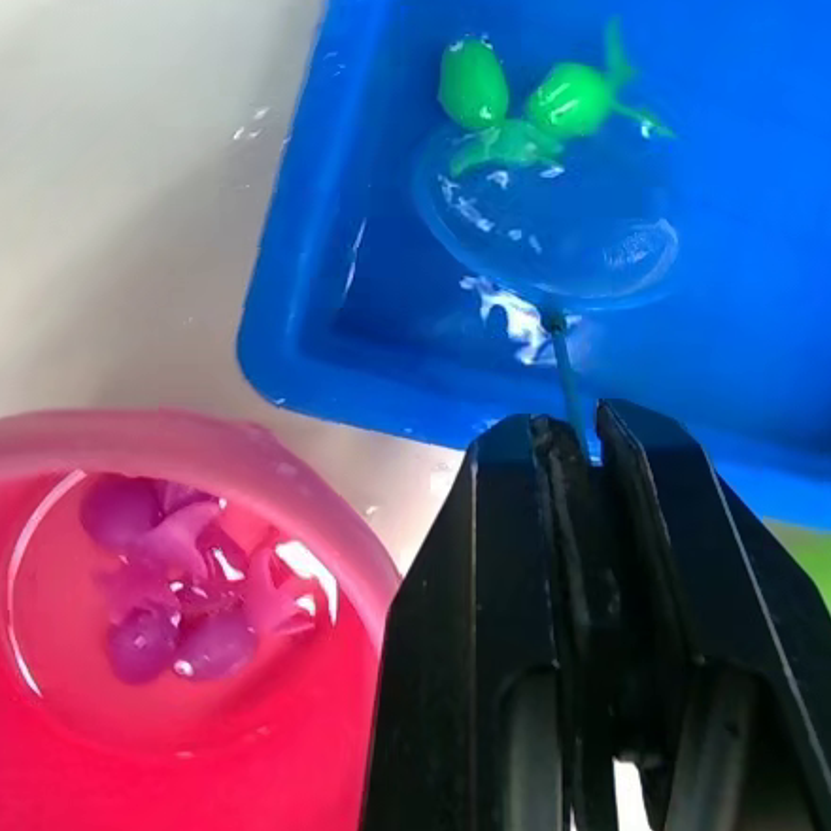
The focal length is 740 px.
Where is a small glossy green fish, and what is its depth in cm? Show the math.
Pixel: (473, 87)
Edges: (474, 38), (474, 129)
Size in pixels = 129 - 38 = 91 px
Real size ≈ 2.2 cm
Depth = focal length * real size / size in pixels = 740 * 2.2 / 91 = 17.9 cm
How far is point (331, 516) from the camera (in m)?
0.116
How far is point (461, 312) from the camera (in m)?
0.190
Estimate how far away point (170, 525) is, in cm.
18.2
